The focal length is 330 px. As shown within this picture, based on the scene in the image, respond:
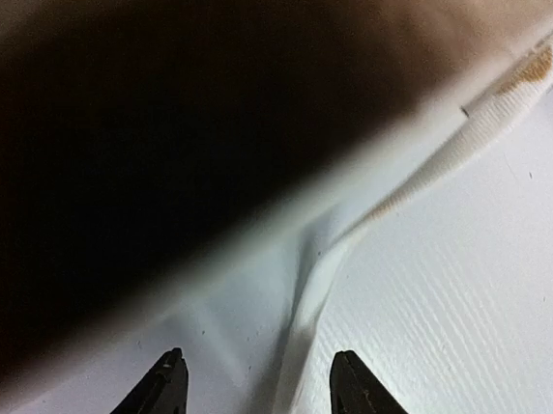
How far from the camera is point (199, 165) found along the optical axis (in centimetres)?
13.6

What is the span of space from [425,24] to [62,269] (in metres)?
0.246

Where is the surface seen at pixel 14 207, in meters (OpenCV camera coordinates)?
(-0.127, 0.001, 0.124)

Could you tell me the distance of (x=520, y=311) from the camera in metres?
0.133

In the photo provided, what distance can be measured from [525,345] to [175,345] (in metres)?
0.171

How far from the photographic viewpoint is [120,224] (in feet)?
0.412

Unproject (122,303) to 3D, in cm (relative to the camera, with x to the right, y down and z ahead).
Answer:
(-6.2, 4.0, 11.9)

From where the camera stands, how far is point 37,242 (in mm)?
122

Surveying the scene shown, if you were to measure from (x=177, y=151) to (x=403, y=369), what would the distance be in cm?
13.5

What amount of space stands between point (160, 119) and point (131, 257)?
0.062m

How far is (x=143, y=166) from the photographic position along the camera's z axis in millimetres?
132

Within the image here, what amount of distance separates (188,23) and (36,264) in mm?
144

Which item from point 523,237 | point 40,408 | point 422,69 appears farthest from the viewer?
point 422,69

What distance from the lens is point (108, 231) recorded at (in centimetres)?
12.4

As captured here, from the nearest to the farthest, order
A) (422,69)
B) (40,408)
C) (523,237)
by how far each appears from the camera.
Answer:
(40,408) < (523,237) < (422,69)

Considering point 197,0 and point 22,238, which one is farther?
point 197,0

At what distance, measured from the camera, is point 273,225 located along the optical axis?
13.6 centimetres

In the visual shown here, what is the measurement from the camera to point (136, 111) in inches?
5.38

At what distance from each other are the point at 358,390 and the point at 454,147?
0.438ft

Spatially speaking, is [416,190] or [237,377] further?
[416,190]

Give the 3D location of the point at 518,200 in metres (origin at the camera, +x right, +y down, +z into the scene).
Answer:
(0.136, -0.003, 0.150)

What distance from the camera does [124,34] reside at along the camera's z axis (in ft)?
0.487

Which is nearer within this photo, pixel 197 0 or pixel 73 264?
pixel 73 264
